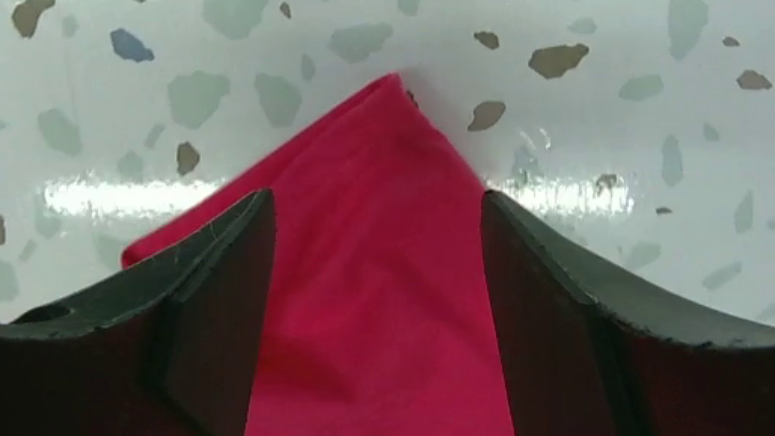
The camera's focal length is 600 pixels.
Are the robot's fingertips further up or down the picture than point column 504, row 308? In the picture, the robot's fingertips appear further up.
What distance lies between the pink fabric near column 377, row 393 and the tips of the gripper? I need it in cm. I'd put it at 11.1 centimetres.
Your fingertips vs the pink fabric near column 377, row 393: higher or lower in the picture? The fingertips are higher in the picture.
